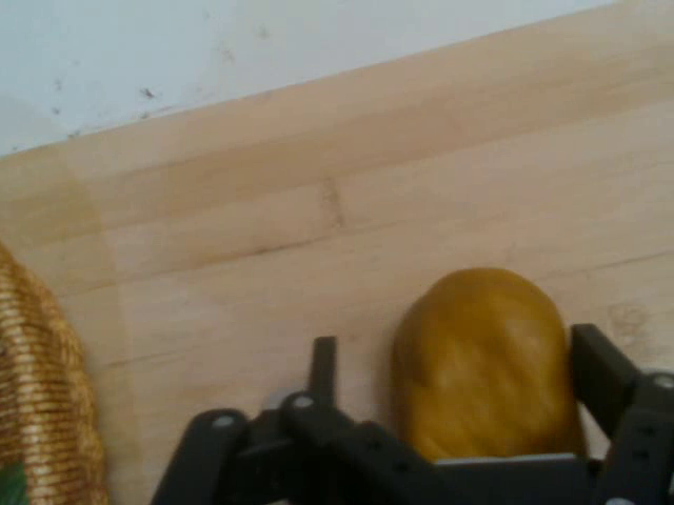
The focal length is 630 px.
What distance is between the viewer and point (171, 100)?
0.278 metres

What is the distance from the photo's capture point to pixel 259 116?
267 mm

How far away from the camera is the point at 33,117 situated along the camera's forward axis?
287mm

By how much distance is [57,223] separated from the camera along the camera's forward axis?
26.9cm

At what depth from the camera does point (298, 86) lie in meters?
0.268

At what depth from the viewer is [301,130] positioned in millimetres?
262

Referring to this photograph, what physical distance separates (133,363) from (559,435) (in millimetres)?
159

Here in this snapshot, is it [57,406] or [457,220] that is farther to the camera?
[457,220]

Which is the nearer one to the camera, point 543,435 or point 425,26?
point 543,435

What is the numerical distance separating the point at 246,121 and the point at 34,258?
0.342 ft

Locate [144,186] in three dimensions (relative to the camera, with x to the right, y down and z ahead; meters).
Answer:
(-0.081, -0.027, 0.267)

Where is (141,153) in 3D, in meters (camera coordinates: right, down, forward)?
(-0.083, -0.042, 0.271)

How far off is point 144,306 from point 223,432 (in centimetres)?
13.8

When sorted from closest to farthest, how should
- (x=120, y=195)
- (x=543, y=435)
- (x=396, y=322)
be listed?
(x=543, y=435) → (x=396, y=322) → (x=120, y=195)

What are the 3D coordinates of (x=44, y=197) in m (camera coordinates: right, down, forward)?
(-0.124, -0.023, 0.273)

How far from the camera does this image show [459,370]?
17.3cm

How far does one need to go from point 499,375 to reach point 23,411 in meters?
0.141

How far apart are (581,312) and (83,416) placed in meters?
0.177

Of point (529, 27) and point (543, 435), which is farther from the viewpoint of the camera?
point (529, 27)

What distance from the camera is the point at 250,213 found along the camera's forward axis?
256mm

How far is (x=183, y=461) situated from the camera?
0.117m

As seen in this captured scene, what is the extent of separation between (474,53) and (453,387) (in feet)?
0.487

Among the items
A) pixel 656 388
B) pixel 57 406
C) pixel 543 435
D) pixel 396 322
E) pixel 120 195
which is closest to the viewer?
pixel 656 388
